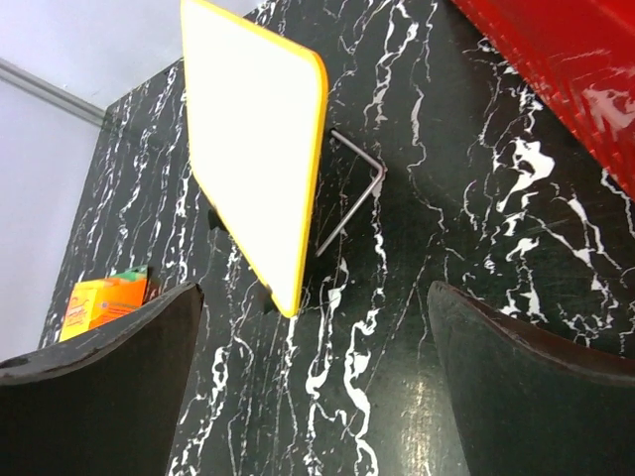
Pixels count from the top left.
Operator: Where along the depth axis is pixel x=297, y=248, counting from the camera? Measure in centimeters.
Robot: Roughly 28.4 cm from the viewpoint.
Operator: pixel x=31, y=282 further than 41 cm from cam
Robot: Yes.
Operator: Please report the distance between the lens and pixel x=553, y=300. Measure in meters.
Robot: About 0.244 m.
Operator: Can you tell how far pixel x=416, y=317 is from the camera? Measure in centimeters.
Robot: 29.6 cm.
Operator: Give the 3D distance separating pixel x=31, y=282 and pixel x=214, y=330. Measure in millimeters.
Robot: That's roughly 548 mm.
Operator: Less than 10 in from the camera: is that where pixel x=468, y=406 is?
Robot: Yes.
